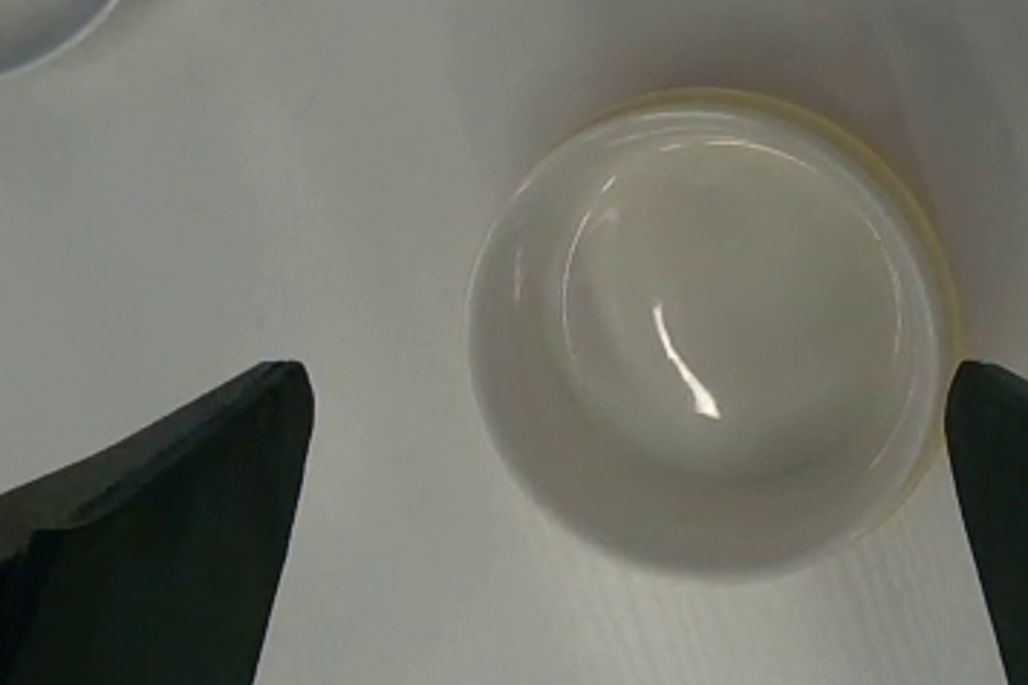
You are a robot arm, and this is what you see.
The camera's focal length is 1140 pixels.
Dragging the white dish near 714,319 to the right in the image: toward the centre or away from the centre? -> away from the centre
Hooking the white dish near 714,319 and towing it rightward across the picture would take it which way, away from the centre or toward the centre? -> away from the centre
